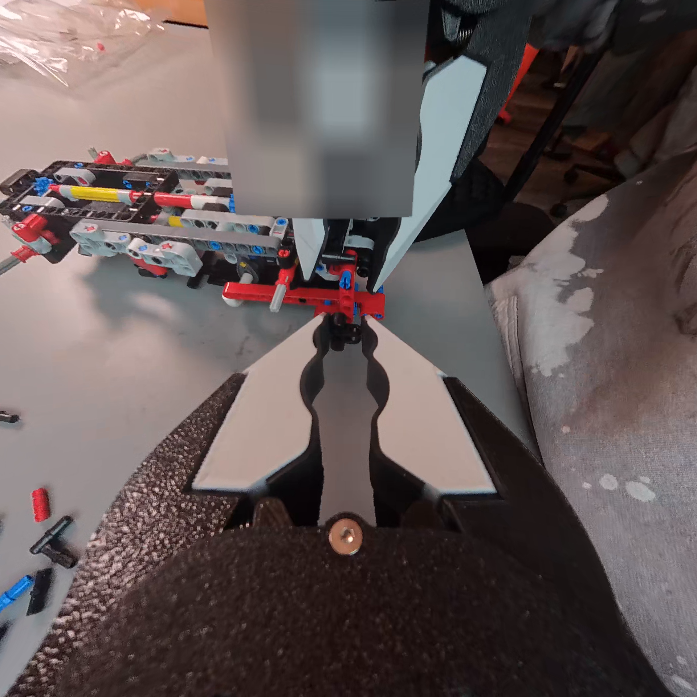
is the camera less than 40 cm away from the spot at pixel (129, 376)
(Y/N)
Y
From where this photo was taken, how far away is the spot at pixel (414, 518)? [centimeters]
about 5.8 cm
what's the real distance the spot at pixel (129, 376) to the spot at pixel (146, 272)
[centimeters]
about 8.0 cm
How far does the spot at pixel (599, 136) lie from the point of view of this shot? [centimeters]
about 189.0 cm
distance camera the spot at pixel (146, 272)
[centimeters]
about 21.3 cm
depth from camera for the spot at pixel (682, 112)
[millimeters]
about 948 mm
